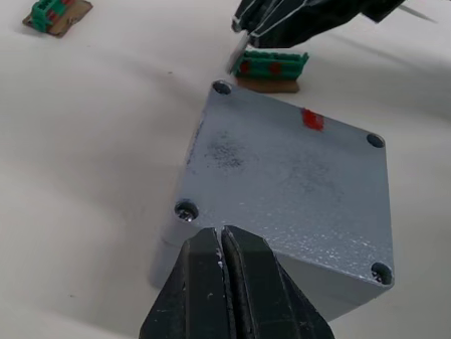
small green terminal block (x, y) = column 269, row 65
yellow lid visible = 0
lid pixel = column 293, row 184
